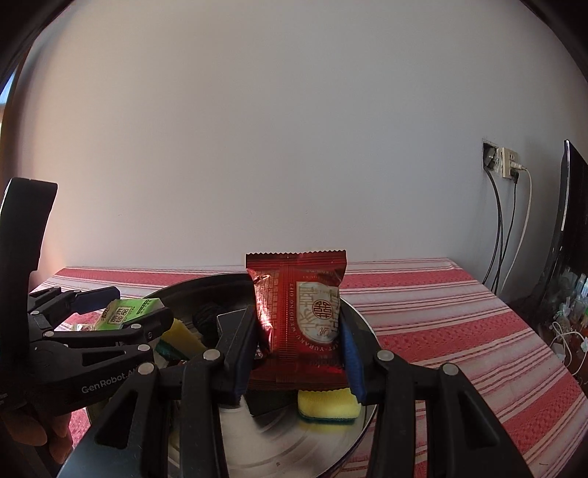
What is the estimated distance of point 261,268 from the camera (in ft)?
0.41

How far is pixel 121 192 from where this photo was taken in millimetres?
391

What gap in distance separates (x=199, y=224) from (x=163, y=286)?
141 mm

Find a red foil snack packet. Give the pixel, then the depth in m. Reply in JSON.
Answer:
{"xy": [298, 324], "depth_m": 0.106}

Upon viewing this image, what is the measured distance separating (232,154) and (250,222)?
133 millimetres

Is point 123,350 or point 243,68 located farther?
point 243,68

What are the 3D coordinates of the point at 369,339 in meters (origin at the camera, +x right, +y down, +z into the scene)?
(0.032, 0.036, 0.089)

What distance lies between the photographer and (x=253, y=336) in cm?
10.1

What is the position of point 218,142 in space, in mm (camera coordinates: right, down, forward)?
(-138, -204, 363)

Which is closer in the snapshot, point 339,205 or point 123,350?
point 123,350

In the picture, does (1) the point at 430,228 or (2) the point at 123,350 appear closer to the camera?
(2) the point at 123,350

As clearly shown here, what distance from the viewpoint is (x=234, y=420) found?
15.4cm

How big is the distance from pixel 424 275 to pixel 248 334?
0.40m

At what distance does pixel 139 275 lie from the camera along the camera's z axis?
0.41 meters

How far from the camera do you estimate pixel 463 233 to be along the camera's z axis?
1.413ft

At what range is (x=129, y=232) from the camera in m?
0.43

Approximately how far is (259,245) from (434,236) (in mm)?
378

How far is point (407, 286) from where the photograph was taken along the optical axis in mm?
360

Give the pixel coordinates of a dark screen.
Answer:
[570, 228]
